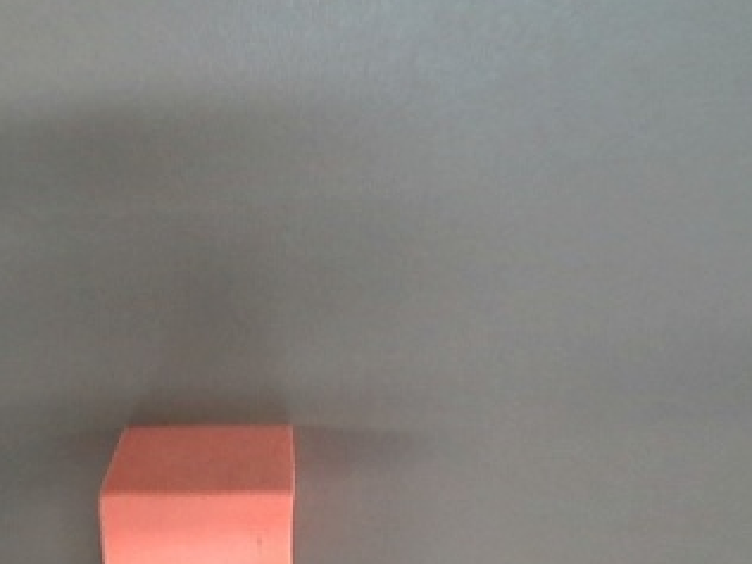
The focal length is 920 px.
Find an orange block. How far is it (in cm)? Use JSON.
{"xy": [198, 498], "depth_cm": 28.1}
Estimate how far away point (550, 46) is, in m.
0.296
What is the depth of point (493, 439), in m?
0.342
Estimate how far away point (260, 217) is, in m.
0.314
